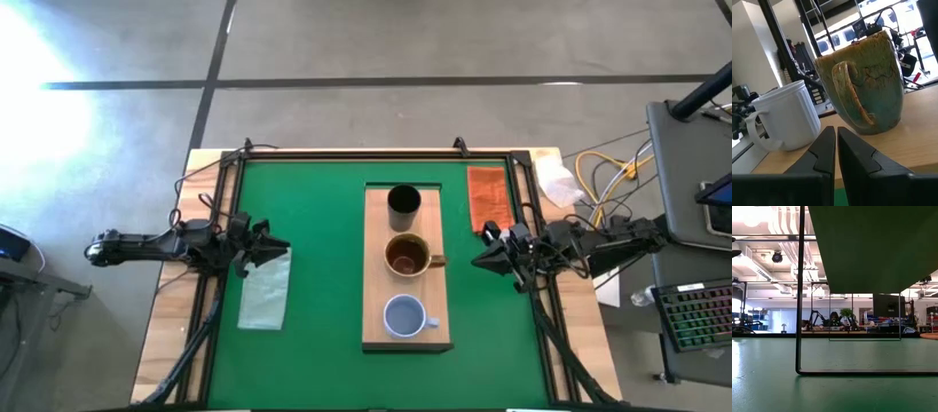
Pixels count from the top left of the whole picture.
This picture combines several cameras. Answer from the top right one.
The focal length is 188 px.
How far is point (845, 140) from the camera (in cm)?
8.7
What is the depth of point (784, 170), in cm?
23.0
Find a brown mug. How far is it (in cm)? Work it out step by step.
Position in the image: (863, 80)
Edge pixels: (832, 103), (901, 72)
Apparent span = sqrt((901 - 832)**2 + (103 - 72)**2) = 76 px
Actual span ~ 8.6 cm
Distance = focal length * actual span / apparent span = 188 * 8.6 / 76 = 21.3 cm
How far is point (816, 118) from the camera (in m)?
0.293
